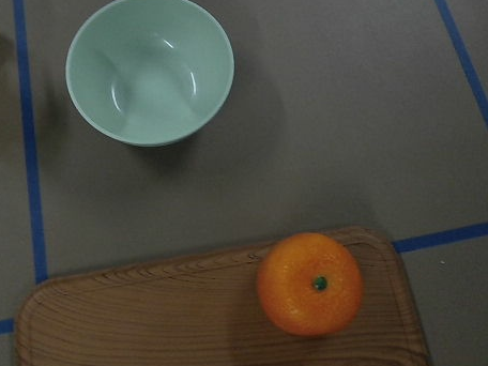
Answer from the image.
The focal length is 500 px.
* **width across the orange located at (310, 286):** 73 mm
